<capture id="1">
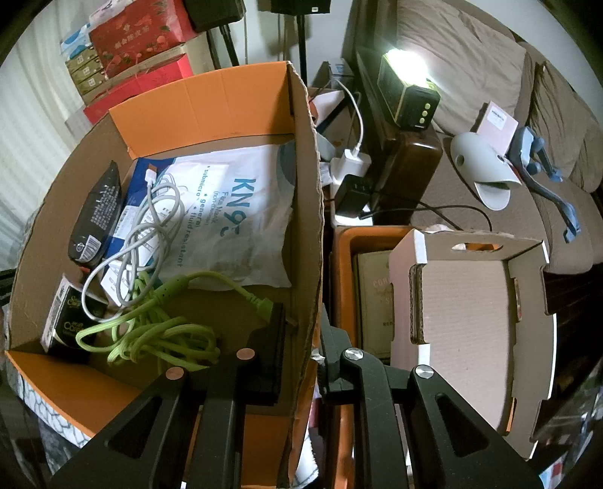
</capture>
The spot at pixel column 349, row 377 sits 7 centimeters from the camera.
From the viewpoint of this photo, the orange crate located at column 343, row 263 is 27 centimeters away.
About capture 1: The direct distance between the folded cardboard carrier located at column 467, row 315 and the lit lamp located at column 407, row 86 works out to 29 centimeters.
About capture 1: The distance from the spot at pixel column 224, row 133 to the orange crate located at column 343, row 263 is 21 centimeters.
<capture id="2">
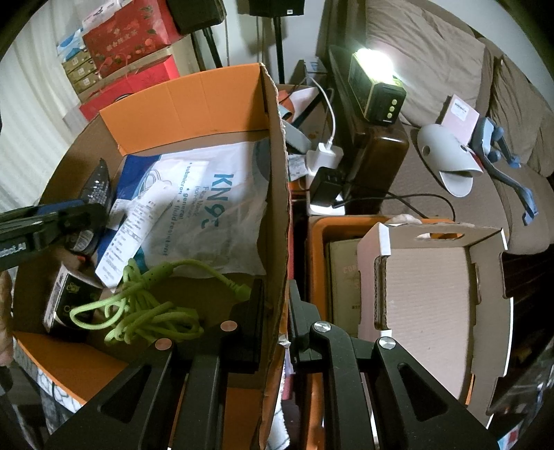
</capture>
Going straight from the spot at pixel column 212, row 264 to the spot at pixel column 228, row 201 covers 6 centimeters.
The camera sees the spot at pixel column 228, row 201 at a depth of 20 centimeters.
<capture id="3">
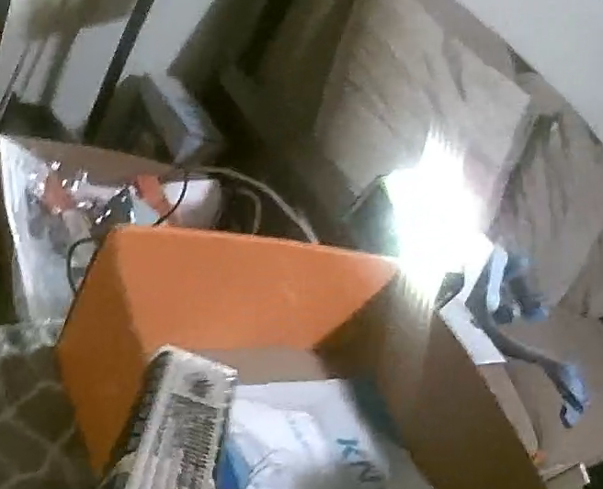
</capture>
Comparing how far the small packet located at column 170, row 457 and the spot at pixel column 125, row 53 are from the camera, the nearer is the small packet located at column 170, row 457.
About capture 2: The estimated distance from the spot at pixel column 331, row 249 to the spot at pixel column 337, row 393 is 22 centimeters.
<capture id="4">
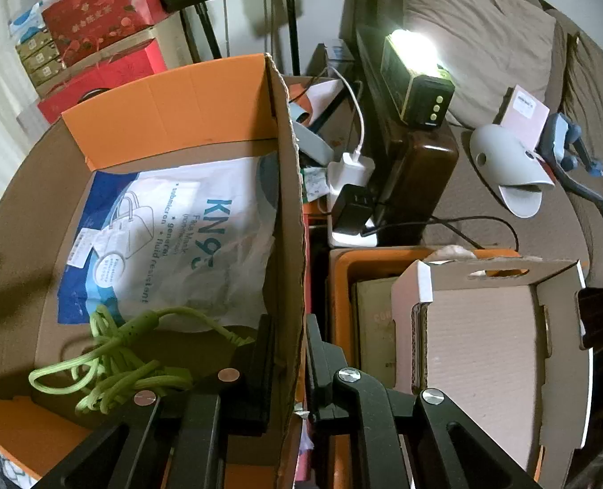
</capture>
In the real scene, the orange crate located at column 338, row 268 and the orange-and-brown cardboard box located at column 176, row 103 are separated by 23 centimeters, point to point.
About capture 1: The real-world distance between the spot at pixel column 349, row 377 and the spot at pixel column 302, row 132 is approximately 16 centimeters.
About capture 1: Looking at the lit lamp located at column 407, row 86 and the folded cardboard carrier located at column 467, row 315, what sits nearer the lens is the folded cardboard carrier.
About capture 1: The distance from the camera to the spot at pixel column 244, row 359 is 8 centimeters.
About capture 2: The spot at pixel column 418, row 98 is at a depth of 46 centimeters.
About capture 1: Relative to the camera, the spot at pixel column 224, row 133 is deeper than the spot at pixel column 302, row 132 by 9 centimeters.
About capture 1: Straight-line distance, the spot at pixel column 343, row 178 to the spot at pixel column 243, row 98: 22 centimeters.
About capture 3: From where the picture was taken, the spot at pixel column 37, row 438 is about 25 centimeters away.
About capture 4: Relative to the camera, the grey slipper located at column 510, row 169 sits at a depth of 42 centimeters.
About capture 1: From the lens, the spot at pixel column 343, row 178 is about 38 centimeters away.
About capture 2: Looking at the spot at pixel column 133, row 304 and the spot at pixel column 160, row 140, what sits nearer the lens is the spot at pixel column 133, row 304.
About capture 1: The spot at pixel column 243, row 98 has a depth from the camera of 21 centimeters.
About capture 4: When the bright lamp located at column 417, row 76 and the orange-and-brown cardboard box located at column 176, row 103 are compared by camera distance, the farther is the bright lamp.
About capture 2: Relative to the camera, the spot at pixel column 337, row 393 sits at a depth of 5 centimeters.
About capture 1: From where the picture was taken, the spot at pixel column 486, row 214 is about 41 centimeters away.
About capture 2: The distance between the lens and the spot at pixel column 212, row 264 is 17 centimeters.
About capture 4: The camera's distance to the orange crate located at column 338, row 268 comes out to 28 centimeters.
